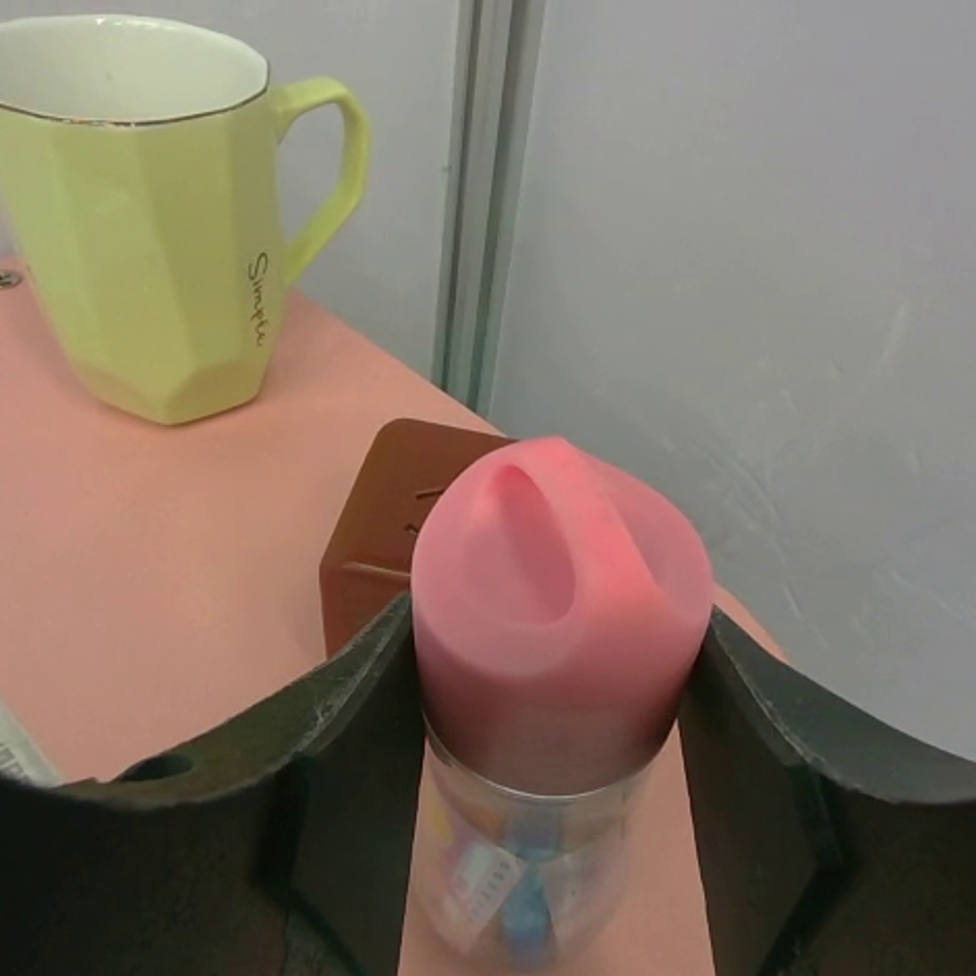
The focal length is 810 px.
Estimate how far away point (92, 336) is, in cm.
25.0
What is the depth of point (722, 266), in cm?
34.7
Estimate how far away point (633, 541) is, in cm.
10.3
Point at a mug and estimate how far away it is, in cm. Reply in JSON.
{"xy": [144, 208], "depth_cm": 21.8}
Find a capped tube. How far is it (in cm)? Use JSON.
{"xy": [558, 591], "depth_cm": 10.1}
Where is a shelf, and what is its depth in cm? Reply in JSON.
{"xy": [112, 581], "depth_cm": 23.7}
